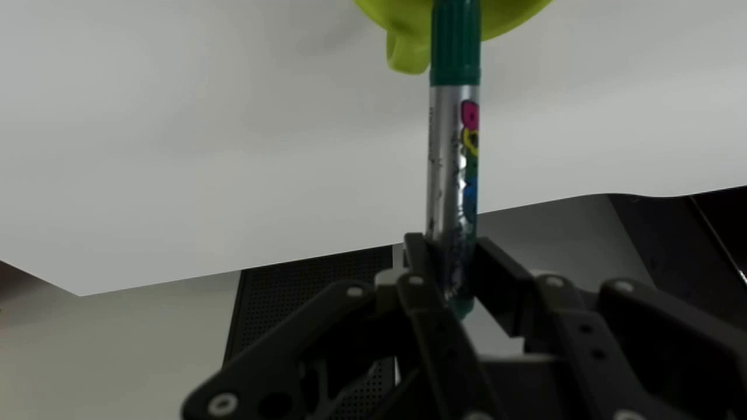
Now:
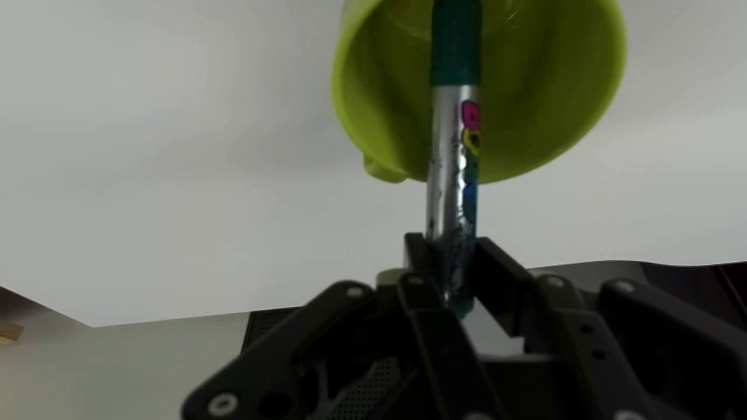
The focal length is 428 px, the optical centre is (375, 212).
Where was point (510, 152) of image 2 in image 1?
moved
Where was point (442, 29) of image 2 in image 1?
moved
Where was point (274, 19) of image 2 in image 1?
out of view
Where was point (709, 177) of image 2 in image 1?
[693, 99]
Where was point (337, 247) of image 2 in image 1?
[336, 191]
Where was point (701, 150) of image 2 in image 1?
[687, 69]
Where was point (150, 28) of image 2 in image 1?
out of view
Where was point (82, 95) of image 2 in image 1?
[79, 20]
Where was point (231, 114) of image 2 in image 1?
[234, 39]
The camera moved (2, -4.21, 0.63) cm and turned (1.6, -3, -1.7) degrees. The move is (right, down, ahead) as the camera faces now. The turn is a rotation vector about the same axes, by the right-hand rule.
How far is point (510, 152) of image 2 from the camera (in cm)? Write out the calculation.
Match in image 1: it moved, so can't triangulate
Depth by eye ≈ 17.5 cm
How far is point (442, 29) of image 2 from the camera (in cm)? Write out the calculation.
Match in image 1: it moved, so can't triangulate
Depth by eye ≈ 14.7 cm
